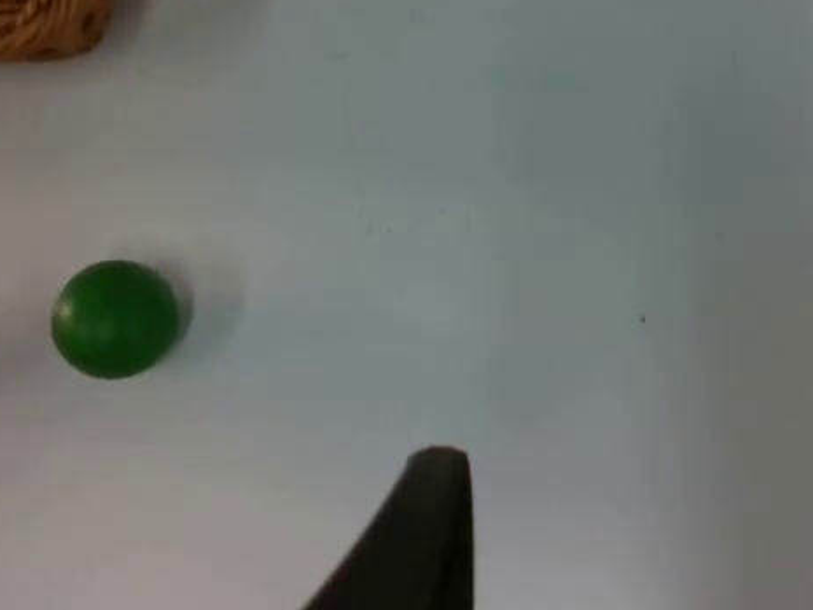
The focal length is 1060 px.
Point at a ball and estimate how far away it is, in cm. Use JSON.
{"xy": [118, 313], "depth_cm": 38.9}
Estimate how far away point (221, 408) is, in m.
0.412
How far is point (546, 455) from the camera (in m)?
0.394
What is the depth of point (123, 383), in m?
0.420
